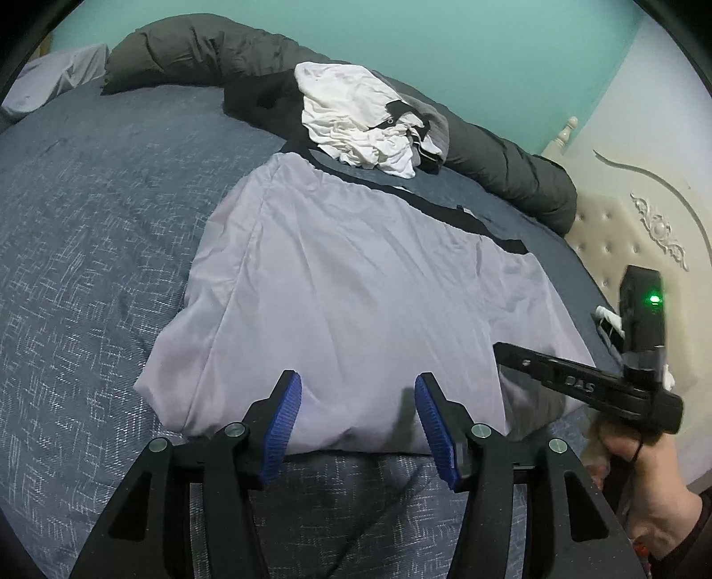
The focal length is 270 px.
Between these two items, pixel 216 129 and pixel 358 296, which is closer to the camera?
pixel 358 296

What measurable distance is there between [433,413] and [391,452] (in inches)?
3.86

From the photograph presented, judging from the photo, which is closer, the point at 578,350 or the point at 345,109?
the point at 578,350

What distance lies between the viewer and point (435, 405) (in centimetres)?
9.3

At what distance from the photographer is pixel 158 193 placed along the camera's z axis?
20.1 centimetres

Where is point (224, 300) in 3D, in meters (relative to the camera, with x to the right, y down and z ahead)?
(-0.067, 0.000, 0.130)

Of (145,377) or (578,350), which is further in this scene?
(578,350)

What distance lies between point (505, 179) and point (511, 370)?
0.836 metres

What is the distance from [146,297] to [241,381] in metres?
0.098

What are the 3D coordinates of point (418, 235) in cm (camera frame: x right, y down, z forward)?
(6.4, -6.6, 26.8)

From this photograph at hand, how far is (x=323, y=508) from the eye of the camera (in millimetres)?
128

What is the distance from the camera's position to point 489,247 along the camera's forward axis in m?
0.345

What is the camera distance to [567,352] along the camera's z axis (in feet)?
0.919

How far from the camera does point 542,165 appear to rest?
79.2 cm

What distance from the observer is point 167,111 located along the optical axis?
328mm

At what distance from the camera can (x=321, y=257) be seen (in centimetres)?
17.9

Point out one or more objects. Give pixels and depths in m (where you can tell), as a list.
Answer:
- cream tufted headboard (623, 236)
- rolled dark grey duvet (512, 174): 0.770 m
- blue bedspread (98, 232)
- pale lilac garment (356, 276): 0.182 m

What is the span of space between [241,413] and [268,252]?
0.316ft
